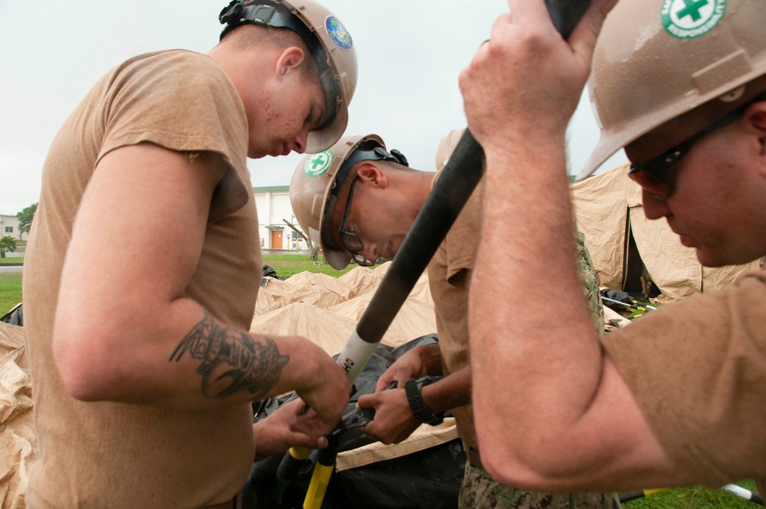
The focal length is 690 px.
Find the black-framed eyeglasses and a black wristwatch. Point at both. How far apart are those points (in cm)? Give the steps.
Black-framed eyeglasses: at (351, 234), depth ≈ 136.0 cm
Black wristwatch: at (419, 402), depth ≈ 101.6 cm
Gap across the image ≈ 28.1 cm
Depth gap = 136.0 − 101.6 = 34.4 cm
Distance = √(gap across the image² + depth gap²) = √(28.1² + 34.4²) = 44.4 cm
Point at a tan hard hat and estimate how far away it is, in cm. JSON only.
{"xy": [325, 191], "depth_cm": 133.1}
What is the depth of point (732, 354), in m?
0.540
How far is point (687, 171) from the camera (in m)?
0.641
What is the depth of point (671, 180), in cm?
65.6
